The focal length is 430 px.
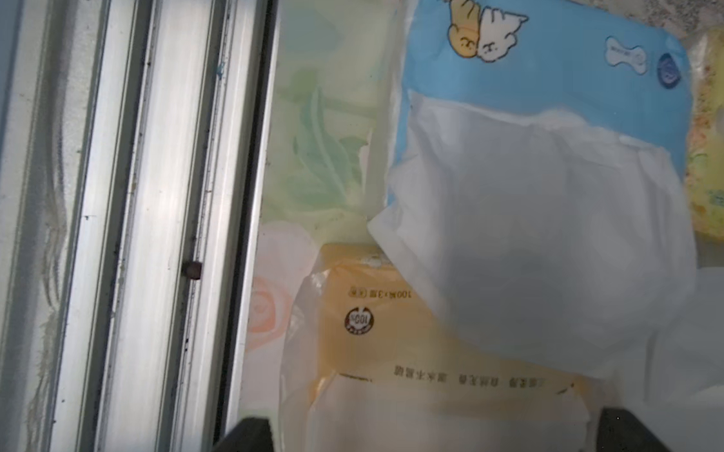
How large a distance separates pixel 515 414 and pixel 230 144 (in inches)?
6.57

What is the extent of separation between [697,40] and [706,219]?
0.274 ft

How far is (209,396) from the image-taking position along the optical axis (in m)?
0.219

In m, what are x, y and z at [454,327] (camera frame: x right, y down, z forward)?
(0.035, 0.034, 0.159)

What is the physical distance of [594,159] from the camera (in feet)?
0.511

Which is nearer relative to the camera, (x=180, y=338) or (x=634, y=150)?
(x=634, y=150)

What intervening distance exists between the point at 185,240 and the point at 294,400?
0.270 feet

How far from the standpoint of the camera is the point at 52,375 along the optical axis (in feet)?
0.687

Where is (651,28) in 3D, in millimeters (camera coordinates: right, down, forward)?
(131, -83, 172)

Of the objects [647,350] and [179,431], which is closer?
[647,350]

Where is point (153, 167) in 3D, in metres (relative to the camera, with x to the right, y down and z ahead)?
(-0.090, -0.025, 0.207)

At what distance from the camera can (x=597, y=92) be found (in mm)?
168

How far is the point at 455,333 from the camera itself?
0.162 metres

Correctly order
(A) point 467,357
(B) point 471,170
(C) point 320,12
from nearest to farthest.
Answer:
(B) point 471,170
(A) point 467,357
(C) point 320,12

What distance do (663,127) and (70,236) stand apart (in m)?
0.262

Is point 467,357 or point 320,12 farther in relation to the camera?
point 320,12

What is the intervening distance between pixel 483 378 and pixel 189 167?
15.4cm

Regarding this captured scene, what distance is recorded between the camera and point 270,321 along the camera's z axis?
0.219m

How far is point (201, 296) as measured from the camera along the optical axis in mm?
216

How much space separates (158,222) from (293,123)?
0.235 feet

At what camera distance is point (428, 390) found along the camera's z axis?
7.02 inches

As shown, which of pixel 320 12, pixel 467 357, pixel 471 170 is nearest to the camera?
pixel 471 170

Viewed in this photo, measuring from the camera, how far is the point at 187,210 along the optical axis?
0.210 m
